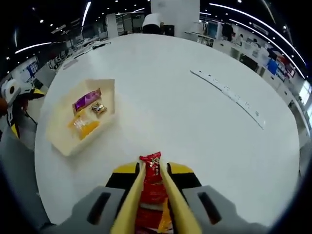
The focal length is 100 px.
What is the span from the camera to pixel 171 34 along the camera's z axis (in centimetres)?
193.9

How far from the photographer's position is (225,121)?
0.179 m

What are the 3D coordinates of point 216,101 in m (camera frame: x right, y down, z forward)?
(0.149, -0.041, 0.214)

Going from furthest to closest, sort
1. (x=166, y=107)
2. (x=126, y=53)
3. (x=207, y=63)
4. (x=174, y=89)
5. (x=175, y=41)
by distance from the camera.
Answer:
(x=175, y=41) → (x=126, y=53) → (x=207, y=63) → (x=174, y=89) → (x=166, y=107)

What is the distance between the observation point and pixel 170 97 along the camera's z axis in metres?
0.225

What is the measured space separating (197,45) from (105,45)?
2.740 feet

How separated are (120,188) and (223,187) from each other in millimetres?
151

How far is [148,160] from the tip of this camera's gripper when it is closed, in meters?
0.022

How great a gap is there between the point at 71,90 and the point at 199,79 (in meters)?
0.380

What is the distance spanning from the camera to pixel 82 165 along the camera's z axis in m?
0.134

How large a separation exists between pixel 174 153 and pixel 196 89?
0.176 metres

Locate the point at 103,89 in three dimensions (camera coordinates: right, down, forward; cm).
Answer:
(-13.3, -7.5, 23.6)

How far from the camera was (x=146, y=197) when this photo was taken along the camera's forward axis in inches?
3.98

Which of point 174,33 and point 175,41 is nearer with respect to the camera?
point 175,41

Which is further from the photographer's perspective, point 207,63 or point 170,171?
point 207,63

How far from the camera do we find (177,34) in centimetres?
192.8

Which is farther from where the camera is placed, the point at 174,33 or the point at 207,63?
the point at 174,33

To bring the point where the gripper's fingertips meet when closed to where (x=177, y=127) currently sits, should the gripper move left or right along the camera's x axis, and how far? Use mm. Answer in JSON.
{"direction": "right", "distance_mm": 29}

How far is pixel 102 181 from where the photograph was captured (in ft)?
0.396

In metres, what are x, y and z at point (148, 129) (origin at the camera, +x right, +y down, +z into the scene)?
(-0.010, 0.019, 0.176)

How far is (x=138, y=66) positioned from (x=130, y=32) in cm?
646.1

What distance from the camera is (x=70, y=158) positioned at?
13.8cm

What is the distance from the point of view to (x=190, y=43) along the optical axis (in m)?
0.618

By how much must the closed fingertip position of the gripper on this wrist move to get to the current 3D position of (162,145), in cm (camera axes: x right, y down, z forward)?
(0.1, -1.3, 3.0)

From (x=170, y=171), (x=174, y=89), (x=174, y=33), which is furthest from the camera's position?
(x=174, y=33)

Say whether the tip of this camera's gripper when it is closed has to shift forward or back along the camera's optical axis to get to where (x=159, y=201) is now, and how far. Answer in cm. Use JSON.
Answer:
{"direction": "back", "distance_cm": 3.1}

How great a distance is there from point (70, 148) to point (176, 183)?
198 millimetres
